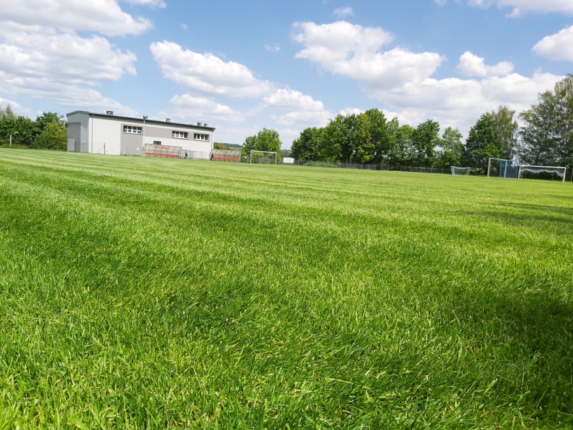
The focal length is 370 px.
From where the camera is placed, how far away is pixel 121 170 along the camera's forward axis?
12.5 m

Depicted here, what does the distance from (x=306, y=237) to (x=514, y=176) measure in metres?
55.8

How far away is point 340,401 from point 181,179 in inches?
366

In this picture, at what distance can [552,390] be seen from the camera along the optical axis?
1.32 m

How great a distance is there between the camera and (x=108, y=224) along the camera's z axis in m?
3.54

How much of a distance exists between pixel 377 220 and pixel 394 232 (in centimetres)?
83

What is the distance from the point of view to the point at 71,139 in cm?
5991

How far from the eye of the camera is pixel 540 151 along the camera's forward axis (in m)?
58.6

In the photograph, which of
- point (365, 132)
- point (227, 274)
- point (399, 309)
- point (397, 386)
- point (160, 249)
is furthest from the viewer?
point (365, 132)

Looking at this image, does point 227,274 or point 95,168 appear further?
point 95,168

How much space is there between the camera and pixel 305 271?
2.49 m

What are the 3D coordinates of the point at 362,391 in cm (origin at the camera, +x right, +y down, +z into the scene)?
(26, 60, 127)

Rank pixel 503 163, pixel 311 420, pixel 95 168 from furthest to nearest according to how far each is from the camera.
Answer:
pixel 503 163 → pixel 95 168 → pixel 311 420

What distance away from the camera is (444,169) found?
71.9 metres

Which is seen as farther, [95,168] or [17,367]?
[95,168]

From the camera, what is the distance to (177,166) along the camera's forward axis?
20.4 m

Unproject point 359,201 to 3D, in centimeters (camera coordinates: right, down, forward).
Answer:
(138, -25, 704)

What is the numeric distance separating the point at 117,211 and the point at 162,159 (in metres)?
35.0

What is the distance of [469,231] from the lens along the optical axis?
4.43m

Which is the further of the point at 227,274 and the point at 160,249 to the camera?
the point at 160,249

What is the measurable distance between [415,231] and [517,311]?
87.6 inches

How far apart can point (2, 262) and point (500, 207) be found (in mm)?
7871

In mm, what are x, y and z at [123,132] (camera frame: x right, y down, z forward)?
(-25809, -12980, 58844)
